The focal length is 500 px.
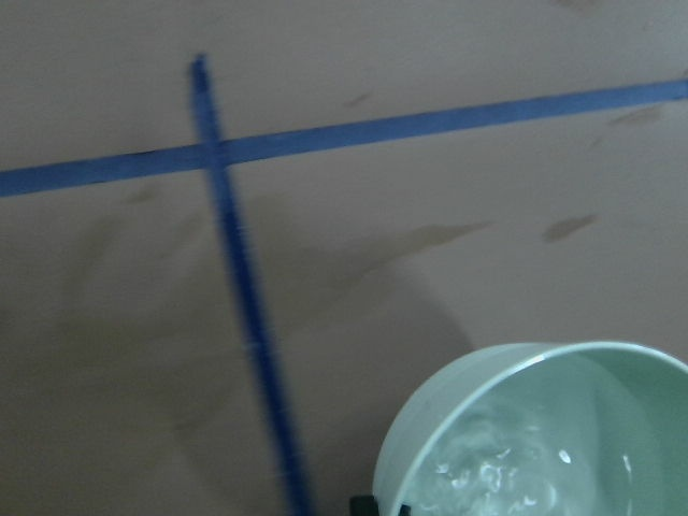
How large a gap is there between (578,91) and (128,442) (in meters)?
0.246

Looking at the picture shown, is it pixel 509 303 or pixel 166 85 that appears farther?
pixel 509 303

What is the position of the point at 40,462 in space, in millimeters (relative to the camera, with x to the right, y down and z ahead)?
(-113, 75, 185)

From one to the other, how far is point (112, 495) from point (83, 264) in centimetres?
8.9

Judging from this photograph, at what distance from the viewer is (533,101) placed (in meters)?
0.228

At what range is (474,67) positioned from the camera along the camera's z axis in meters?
0.221

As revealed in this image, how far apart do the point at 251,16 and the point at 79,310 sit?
133 millimetres

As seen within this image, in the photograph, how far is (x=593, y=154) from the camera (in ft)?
0.770

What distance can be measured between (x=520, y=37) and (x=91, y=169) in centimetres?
19.1

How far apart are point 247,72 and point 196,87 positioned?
0.83 inches

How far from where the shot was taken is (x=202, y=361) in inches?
7.77

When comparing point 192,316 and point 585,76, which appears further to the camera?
point 585,76

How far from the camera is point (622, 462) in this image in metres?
0.192

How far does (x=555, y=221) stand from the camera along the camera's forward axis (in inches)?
9.07

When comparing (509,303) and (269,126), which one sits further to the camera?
(509,303)

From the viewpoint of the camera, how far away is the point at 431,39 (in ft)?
0.710

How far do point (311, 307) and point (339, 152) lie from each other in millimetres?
66

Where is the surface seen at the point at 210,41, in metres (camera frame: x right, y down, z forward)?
(-0.053, -0.086, 0.196)

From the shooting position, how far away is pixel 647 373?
18.1 cm

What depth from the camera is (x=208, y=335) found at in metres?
0.198

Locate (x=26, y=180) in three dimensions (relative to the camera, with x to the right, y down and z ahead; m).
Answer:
(-0.118, -0.030, 0.184)
